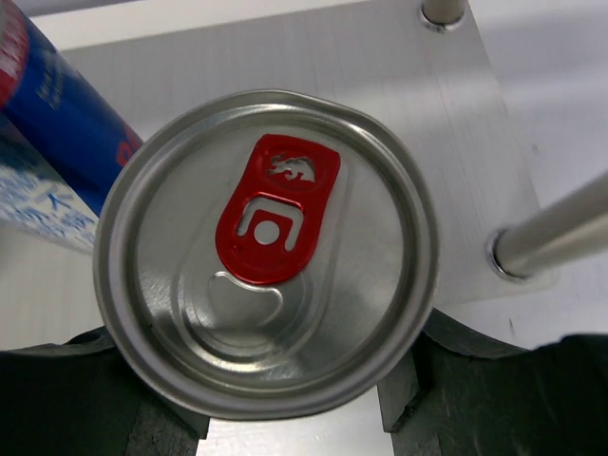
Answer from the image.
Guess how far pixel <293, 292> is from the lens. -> 3.1 inches
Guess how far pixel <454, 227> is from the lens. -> 7.7 inches
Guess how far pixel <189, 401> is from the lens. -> 2.6 inches
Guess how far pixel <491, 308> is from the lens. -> 9.6 inches
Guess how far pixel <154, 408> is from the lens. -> 3.0 inches
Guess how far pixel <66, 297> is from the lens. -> 7.6 inches
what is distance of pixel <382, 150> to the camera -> 3.4 inches
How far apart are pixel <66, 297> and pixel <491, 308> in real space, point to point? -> 9.9 inches
